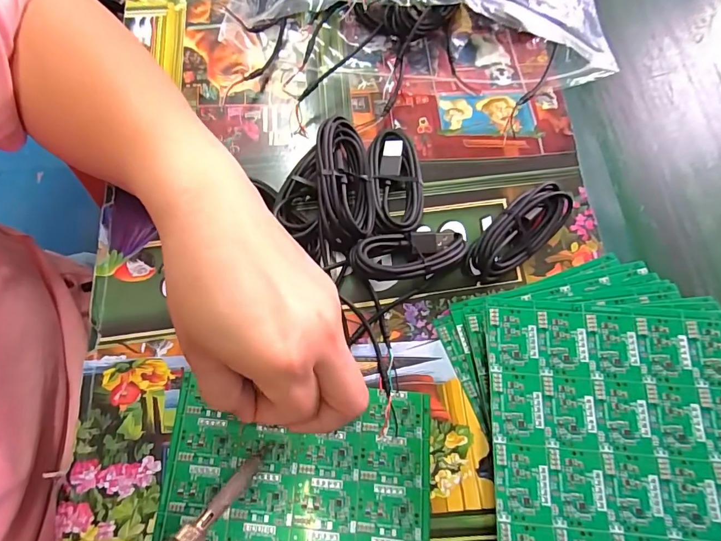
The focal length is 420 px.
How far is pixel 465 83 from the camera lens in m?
0.322

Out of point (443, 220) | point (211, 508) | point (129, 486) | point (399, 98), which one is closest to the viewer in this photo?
point (211, 508)

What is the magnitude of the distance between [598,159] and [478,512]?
241mm

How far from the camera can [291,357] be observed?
0.589 feet

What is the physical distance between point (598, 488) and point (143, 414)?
239mm

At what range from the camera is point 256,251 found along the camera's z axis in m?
0.187

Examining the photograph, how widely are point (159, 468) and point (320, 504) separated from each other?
3.60 inches

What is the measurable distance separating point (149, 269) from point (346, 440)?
0.534 ft

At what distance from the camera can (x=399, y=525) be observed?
8.95 inches

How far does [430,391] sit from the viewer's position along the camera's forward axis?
254 mm

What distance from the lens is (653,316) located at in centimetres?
24.0

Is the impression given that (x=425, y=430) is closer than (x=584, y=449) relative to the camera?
No

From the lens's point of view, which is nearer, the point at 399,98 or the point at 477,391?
the point at 477,391

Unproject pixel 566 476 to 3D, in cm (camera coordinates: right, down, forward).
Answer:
(9.6, 9.7, 21.3)

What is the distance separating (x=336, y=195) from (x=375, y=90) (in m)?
0.115

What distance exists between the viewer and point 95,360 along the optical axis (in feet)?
0.788

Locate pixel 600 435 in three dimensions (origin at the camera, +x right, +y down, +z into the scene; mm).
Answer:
(115, 80, 220)

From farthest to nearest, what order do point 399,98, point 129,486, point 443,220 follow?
point 399,98, point 443,220, point 129,486

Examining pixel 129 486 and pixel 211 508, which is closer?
pixel 211 508

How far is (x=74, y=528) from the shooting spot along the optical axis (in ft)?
0.698

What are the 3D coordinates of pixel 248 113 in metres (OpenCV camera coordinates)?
(-0.083, -0.116, 0.306)

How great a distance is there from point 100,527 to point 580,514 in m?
0.241

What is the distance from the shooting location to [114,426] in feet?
0.757
